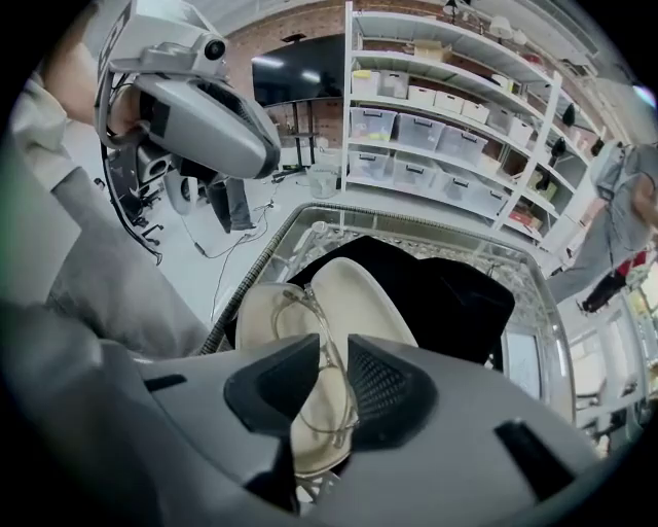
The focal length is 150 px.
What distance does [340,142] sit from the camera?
1880 millimetres

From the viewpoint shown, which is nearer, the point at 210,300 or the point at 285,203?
the point at 210,300

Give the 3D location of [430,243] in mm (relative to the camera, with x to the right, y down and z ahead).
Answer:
(195, -32, 280)

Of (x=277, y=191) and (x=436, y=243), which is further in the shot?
(x=277, y=191)

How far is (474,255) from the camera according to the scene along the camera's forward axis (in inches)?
10.18

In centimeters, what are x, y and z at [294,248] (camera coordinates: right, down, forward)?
(-7.4, -2.1, 29.2)

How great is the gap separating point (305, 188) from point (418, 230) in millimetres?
1793

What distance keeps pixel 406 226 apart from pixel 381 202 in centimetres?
145.5

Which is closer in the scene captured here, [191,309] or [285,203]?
[191,309]

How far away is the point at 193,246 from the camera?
4.082 feet

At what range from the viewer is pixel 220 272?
1080 millimetres

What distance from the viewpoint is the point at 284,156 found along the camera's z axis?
2144mm

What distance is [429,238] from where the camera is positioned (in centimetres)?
29.7

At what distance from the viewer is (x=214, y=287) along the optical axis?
39.38 inches

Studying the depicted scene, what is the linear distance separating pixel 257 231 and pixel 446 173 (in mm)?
1896

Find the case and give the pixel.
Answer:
[355,294]

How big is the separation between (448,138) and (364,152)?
2.761ft

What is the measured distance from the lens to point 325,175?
4.765 ft

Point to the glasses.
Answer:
(306,314)
